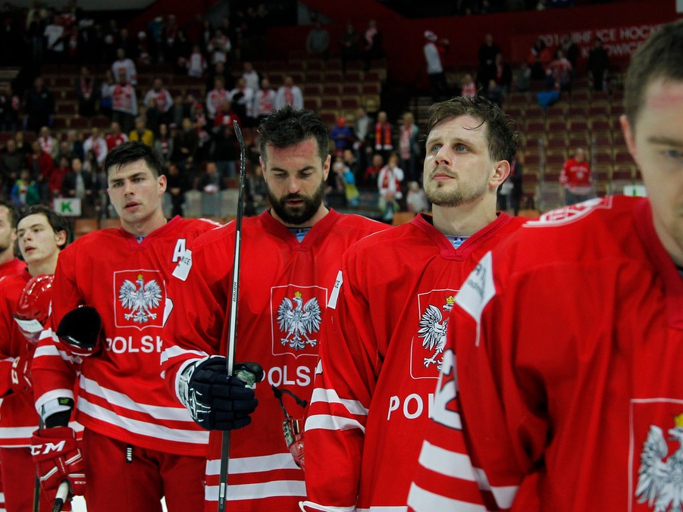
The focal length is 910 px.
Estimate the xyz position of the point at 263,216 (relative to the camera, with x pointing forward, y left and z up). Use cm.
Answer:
(320, 27, 14)

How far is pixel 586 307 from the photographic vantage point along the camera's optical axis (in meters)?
1.26

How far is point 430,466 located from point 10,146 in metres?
14.0

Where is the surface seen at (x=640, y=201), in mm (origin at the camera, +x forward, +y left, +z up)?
(1344, -445, 81)

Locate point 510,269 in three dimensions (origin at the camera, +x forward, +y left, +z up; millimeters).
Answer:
(1317, -245, -19)

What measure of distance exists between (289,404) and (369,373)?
74 cm

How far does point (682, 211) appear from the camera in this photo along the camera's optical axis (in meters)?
1.19

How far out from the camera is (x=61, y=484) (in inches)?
132

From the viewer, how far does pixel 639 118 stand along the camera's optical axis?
1251 millimetres

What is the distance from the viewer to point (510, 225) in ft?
8.19

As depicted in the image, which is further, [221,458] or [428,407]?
[221,458]

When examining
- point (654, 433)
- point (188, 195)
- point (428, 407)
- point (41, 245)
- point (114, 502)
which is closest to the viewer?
point (654, 433)

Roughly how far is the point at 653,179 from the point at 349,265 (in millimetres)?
1269

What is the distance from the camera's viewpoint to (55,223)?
4.62 meters

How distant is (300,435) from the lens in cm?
270

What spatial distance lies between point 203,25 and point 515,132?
16.8 m

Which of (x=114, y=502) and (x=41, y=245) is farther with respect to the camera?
(x=41, y=245)

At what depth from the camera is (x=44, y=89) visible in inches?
643

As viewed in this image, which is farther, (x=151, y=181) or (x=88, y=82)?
(x=88, y=82)

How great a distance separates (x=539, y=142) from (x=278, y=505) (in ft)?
38.6

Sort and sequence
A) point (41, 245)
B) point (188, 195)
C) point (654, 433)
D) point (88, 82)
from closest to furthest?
point (654, 433), point (41, 245), point (188, 195), point (88, 82)

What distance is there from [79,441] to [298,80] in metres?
14.4

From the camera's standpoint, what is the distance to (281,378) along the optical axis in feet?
9.87
